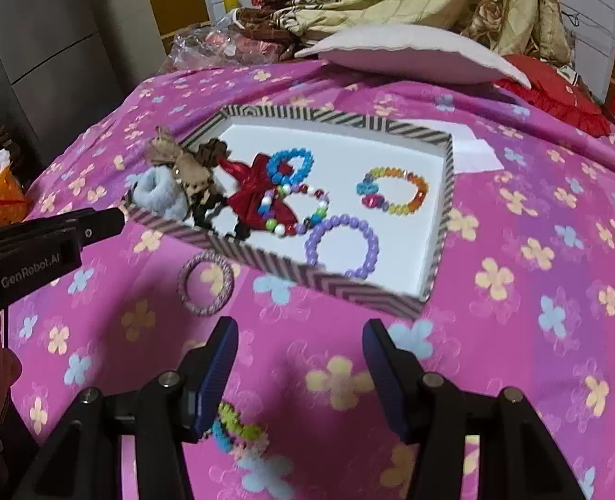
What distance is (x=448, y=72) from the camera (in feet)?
1.319

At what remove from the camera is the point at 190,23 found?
957 millimetres

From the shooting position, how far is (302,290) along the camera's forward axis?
228 mm

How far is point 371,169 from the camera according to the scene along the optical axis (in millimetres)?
310

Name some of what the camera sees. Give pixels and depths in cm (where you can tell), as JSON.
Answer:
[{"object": "pink flowered bedspread", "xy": [543, 304]}, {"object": "purple bangle", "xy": [205, 283]}, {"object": "striped tray", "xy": [343, 290], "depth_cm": 20.5}, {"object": "red bow", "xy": [259, 197], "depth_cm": 27.2}]

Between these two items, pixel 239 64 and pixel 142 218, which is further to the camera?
pixel 239 64

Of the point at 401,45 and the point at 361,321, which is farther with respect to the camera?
the point at 401,45

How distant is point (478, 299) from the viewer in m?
0.204

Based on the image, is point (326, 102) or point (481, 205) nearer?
point (481, 205)

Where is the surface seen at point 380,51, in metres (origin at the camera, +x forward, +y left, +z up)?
(0.391, -0.128, 0.340)

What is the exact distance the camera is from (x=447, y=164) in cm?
27.1

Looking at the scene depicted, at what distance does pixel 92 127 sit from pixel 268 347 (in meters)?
0.805

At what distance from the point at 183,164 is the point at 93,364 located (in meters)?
0.235

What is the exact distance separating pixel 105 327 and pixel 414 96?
550 mm

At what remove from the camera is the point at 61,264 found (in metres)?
0.086

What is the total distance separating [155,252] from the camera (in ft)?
0.895

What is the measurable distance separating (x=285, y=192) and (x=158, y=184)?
136 millimetres

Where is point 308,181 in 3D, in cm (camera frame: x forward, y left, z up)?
(30.9, -0.1, 7.6)
